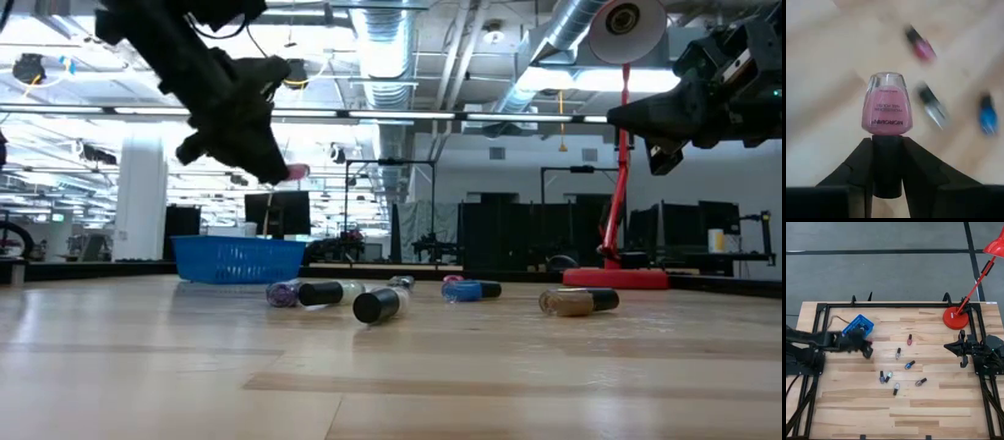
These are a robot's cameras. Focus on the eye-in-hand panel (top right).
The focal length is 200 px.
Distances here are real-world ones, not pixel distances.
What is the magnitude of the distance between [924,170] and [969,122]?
0.248 m

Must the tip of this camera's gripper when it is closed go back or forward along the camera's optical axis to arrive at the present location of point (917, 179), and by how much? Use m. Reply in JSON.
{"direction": "back", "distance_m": 0.037}

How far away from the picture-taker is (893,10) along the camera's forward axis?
0.341 meters

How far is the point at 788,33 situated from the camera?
251 millimetres

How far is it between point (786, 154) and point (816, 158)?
0.102 feet

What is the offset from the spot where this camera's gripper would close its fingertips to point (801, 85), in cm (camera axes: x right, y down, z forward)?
(-11.0, -5.0, 12.0)

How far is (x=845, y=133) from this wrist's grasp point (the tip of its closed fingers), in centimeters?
12.8

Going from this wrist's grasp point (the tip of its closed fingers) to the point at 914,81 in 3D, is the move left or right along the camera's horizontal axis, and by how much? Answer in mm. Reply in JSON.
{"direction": "right", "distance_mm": 31}

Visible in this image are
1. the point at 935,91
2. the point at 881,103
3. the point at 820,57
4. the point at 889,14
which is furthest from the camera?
the point at 889,14

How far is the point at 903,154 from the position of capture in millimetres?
89

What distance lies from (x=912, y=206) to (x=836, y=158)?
5.98 inches

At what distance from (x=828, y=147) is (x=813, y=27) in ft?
0.576

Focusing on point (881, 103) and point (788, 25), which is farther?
point (788, 25)

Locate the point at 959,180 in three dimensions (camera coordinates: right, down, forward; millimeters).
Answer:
(20, 22, 64)

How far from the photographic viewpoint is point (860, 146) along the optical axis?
91mm

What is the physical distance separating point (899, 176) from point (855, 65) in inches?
8.08

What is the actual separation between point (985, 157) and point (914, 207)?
23.8 centimetres

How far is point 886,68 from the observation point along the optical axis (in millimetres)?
285

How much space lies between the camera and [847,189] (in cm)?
3.5

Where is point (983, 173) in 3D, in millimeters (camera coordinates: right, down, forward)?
(115, 85, 272)

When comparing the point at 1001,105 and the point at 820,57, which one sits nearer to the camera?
the point at 820,57

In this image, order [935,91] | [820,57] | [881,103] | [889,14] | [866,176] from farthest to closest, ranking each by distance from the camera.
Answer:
[889,14] → [935,91] → [820,57] → [881,103] → [866,176]

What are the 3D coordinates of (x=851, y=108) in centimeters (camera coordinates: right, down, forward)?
(-5.5, -0.1, 24.1)

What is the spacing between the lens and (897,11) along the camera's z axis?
1.122 ft

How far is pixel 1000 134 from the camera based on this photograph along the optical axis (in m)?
0.309

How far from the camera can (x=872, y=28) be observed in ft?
1.007

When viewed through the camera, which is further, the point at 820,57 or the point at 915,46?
the point at 915,46
